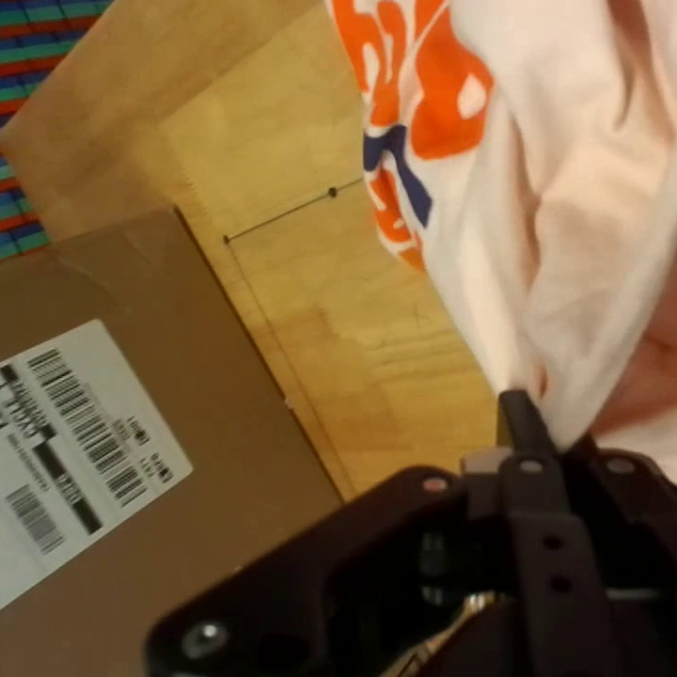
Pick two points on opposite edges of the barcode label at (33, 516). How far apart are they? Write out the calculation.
True span ≈ 3.4 cm
Edges: (16, 490), (55, 548)
Span in pixels = √((55 − 16)² + (548 − 490)²) = 70 px
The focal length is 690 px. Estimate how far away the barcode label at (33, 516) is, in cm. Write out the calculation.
Depth = focal length × true span / span in pixels = 690 × 3.4 / 70 = 33.5 cm
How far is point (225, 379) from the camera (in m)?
0.44
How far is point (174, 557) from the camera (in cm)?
38.5
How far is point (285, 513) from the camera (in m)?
0.44
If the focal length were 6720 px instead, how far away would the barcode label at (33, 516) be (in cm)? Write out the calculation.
Depth = focal length × true span / span in pixels = 6720 × 3.4 / 70 = 326.4 cm
